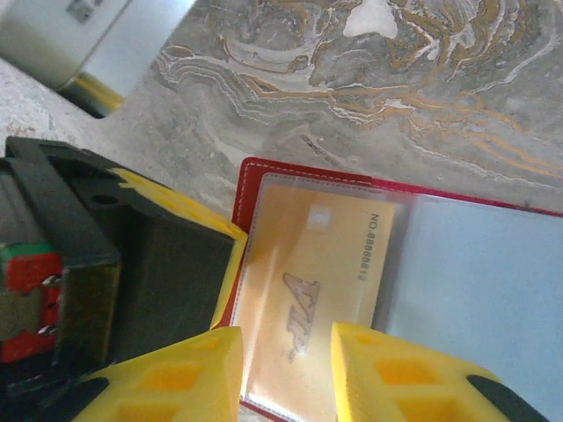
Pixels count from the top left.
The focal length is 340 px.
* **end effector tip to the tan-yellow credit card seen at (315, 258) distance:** 4.8 centimetres
